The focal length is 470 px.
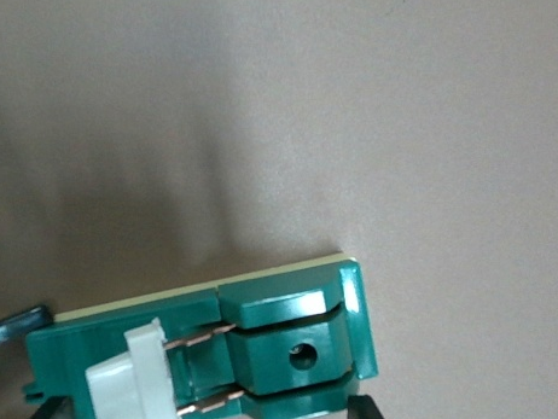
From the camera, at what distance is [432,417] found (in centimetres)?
20.0

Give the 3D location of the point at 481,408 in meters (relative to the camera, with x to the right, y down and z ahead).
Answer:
(0.087, 0.086, 0.202)

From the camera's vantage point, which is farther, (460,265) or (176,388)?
(460,265)

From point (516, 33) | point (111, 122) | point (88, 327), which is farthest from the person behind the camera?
point (516, 33)

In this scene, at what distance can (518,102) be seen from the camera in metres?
0.200

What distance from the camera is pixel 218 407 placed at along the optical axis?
15.3 cm

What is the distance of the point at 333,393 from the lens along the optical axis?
145 millimetres

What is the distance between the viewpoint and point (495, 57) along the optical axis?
0.198 meters

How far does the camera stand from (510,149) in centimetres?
20.0

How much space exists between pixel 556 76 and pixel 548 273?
8.1 cm

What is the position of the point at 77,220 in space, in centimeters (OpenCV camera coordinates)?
(-7.8, 0.4, 17.6)

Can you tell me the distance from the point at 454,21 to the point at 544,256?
0.340ft

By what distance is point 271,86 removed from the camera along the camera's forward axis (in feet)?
0.607

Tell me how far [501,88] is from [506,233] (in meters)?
0.059

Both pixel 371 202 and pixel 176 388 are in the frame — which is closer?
pixel 176 388

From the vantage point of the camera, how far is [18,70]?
171mm

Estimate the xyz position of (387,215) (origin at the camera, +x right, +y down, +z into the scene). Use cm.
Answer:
(4.3, 0.3, 19.3)

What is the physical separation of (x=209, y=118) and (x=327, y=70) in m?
0.050

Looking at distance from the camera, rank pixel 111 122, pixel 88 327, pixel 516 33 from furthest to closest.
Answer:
pixel 516 33 > pixel 111 122 > pixel 88 327

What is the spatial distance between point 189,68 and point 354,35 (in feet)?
0.215

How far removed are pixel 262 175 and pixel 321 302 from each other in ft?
0.204

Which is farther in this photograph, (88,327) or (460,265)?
(460,265)

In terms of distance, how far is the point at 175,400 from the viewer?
0.482ft
